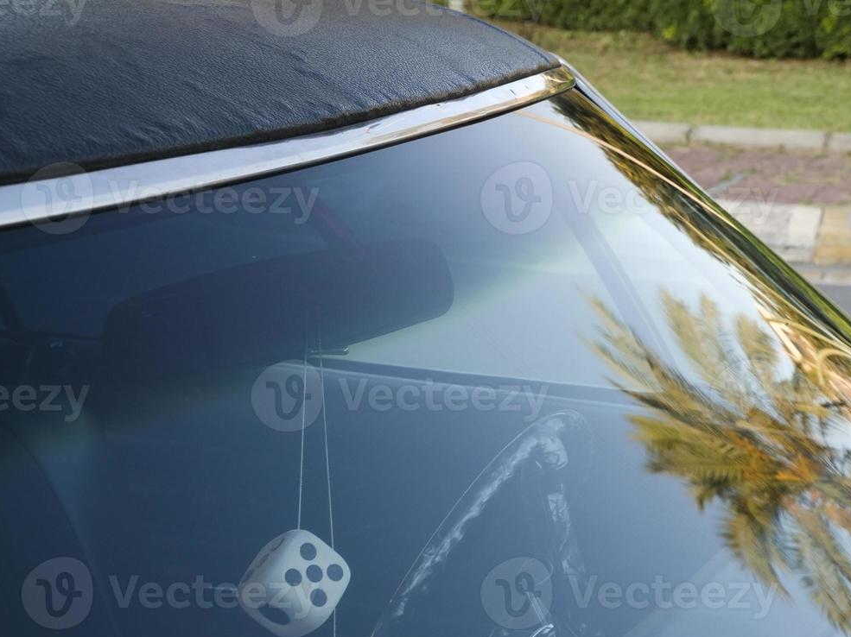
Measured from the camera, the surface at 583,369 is 5 feet away.
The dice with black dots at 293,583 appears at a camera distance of 4 feet.
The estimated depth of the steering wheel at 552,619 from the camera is 5 feet.
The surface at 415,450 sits 5 feet from the camera.
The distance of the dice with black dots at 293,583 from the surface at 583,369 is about 1 foot.
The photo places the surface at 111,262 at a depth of 4 feet.
